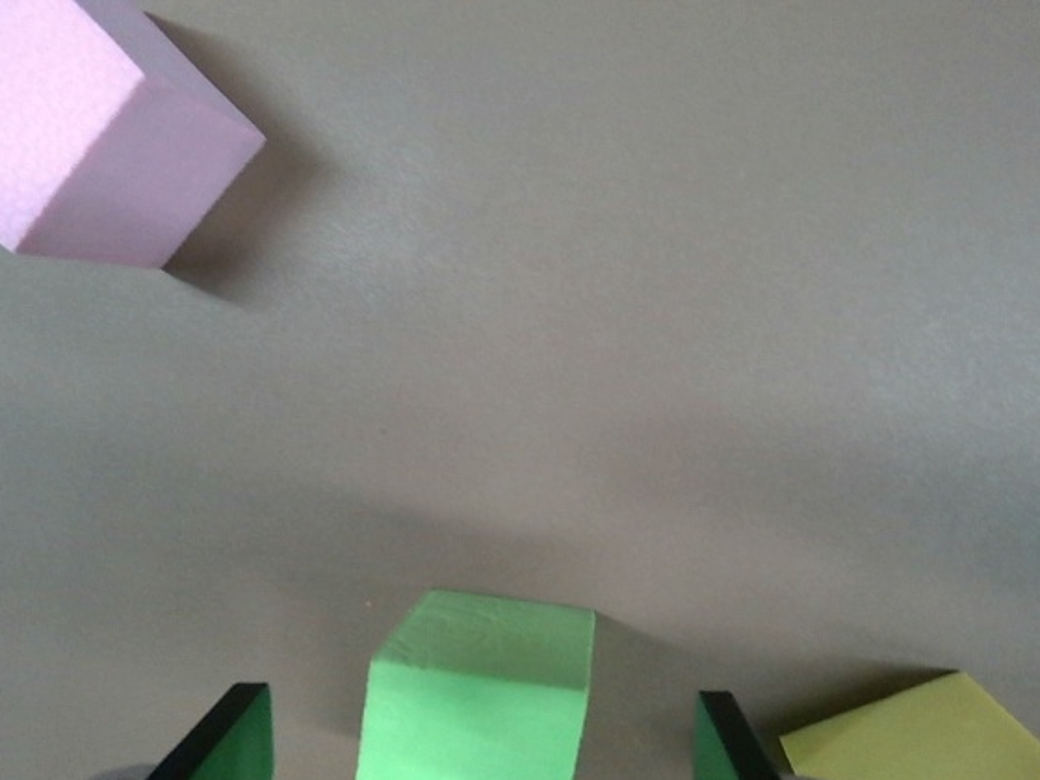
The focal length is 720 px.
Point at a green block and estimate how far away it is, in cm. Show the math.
Pixel: (480, 678)
Edges: (364, 714), (576, 750)
Apparent span = sqrt((576 - 364)^2 + (750 - 714)^2) = 215 px
Real span: about 5.8 cm
Distance from the camera = focal length * real span / apparent span = 720 * 5.8 / 215 = 19.4 cm
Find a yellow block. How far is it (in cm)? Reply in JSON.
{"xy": [935, 753], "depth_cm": 20.7}
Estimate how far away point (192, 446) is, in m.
0.253
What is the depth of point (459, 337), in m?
0.236
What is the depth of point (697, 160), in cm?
21.9
